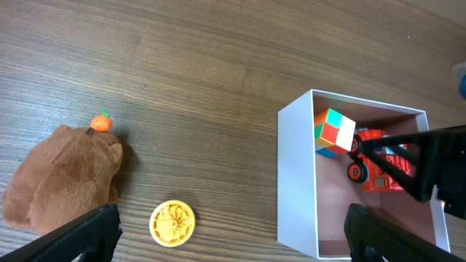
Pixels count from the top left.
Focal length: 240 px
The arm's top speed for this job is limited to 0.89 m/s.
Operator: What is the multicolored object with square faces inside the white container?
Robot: A puzzle cube
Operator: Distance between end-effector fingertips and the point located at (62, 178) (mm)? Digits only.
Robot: 182
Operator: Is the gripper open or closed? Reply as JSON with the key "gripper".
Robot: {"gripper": "open"}
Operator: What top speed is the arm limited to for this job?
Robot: 0.89 m/s
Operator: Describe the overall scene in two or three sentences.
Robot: A wooden surface is seen from above, with a brown soft-looking object on the left and a round yellow item with a pale patterned face near the bottom. On the right, an open white box holds a colorful cube and a red and black object. Dark gripper parts show at the right and bottom edges of the view.
